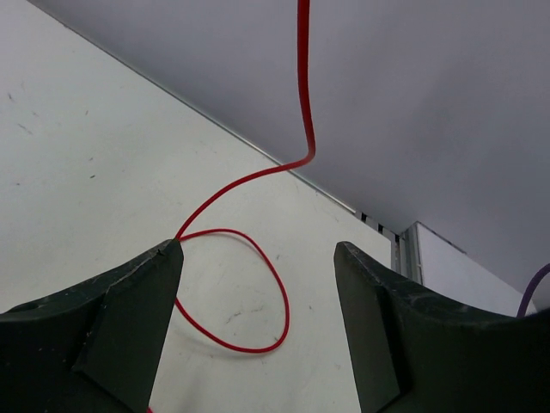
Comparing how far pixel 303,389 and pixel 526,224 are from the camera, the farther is pixel 526,224.
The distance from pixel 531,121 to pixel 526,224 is 15.0 centimeters.
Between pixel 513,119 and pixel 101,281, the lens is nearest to pixel 101,281.
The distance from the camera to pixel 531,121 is 40.5 centimeters.
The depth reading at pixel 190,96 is 49.5 centimeters.
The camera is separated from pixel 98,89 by 36.4 centimeters.
